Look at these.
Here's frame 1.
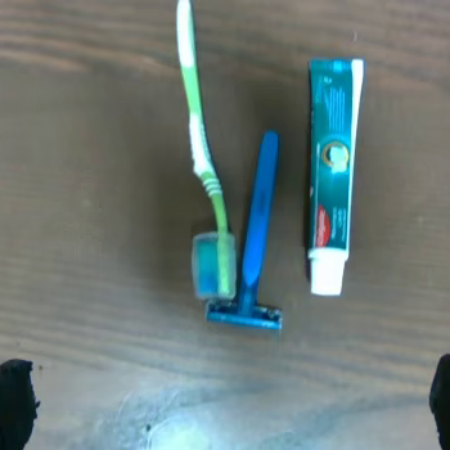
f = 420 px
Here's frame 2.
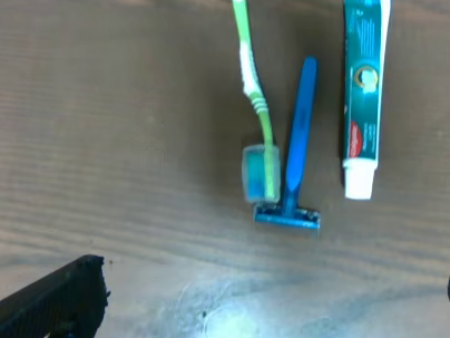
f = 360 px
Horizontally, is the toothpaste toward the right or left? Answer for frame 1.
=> Right.
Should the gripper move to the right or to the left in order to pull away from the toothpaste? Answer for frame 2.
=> Left.
